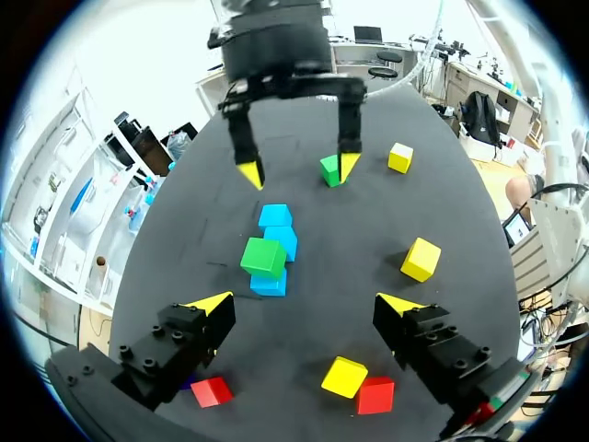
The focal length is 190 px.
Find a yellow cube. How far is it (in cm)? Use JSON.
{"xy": [421, 258], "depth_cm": 16.1}
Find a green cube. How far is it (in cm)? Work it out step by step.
Position in the image: (264, 255)
Opposite edges: (243, 254), (284, 261)
Apparent size = √((284 − 243)² + (261 − 254)²) = 42 px
Real size ≈ 3.8 cm
Distance from the camera = focal length × real size ÷ apparent size = 190 × 3.8 ÷ 42 = 17.2 cm
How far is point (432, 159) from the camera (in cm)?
26.4
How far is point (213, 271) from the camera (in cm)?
23.3
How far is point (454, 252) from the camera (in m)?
0.18
